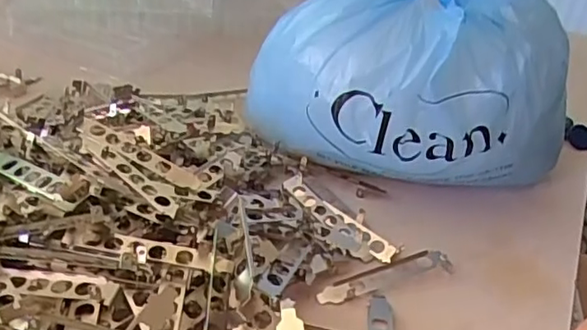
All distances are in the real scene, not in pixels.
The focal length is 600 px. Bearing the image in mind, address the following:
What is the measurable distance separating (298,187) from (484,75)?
0.654 feet

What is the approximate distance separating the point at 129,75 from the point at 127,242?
39.5 cm

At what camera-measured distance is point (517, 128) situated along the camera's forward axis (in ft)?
1.78

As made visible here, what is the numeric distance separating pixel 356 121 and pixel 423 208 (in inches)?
5.18

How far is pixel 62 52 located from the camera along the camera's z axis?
0.79m

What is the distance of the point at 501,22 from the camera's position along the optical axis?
1.764 feet

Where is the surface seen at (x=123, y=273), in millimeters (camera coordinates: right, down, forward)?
(-116, 74, 410)

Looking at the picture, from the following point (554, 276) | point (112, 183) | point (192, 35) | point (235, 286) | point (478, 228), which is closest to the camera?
point (235, 286)

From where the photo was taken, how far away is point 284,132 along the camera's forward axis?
625 millimetres

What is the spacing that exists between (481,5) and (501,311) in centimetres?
26.7

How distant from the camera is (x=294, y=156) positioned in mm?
629

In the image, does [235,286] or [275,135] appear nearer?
[235,286]

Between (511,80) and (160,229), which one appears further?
(511,80)

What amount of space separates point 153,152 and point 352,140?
176 mm

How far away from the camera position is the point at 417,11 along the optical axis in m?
0.55

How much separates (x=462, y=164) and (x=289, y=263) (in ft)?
0.62

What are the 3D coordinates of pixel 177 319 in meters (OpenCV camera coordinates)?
(-0.076, 0.102, 0.395)

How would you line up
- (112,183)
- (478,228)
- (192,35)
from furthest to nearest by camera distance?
1. (192,35)
2. (478,228)
3. (112,183)

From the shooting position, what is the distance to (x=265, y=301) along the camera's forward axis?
1.381 ft

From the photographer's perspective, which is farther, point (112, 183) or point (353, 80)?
point (353, 80)

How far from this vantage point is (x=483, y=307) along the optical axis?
491 millimetres

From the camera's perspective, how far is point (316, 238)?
51.6cm

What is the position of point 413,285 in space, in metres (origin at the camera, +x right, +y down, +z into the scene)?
(0.099, 0.099, 0.496)
